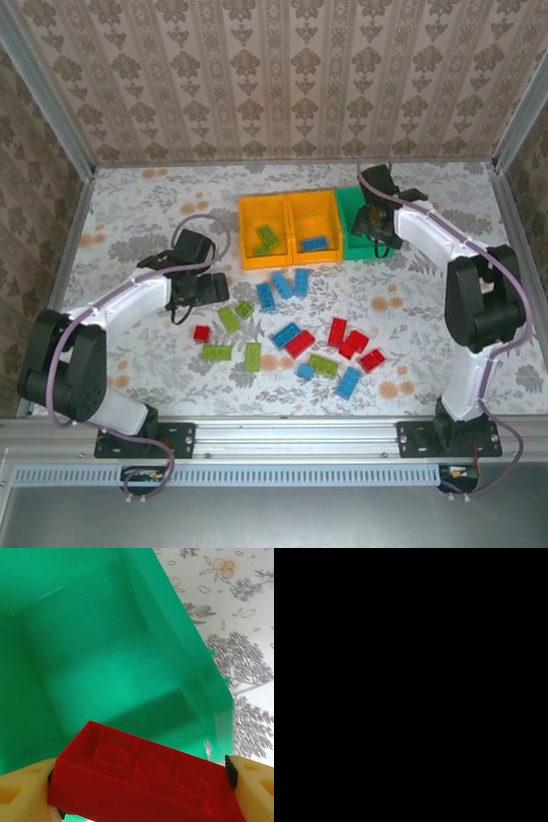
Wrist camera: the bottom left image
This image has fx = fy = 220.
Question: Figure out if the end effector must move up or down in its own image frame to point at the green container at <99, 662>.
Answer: up

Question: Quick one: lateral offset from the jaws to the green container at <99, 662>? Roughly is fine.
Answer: left 3 cm

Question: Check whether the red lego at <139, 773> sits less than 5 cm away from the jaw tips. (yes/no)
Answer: yes

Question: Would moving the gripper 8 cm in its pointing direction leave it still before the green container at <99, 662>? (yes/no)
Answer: yes

